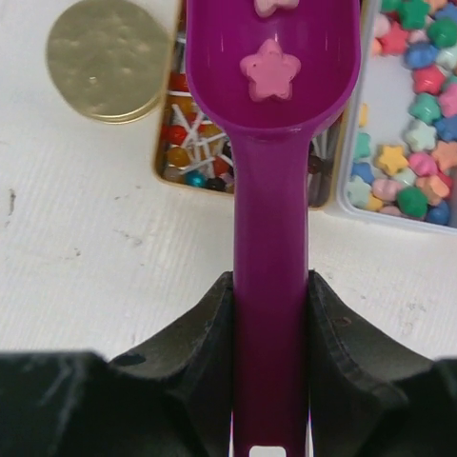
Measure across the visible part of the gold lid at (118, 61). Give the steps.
True size ≈ 8.0 cm
Opposite edges: (47, 61), (168, 61)
Apparent size = 168 - 47 = 121 px
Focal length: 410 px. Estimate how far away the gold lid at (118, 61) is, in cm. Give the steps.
Distance = focal length × true size / apparent size = 410 × 8.0 / 121 = 27.1 cm
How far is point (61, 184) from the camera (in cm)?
28.5
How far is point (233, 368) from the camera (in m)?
0.11
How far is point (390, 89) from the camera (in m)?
0.31
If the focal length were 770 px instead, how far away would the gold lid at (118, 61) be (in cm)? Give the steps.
Distance = focal length × true size / apparent size = 770 × 8.0 / 121 = 50.9 cm
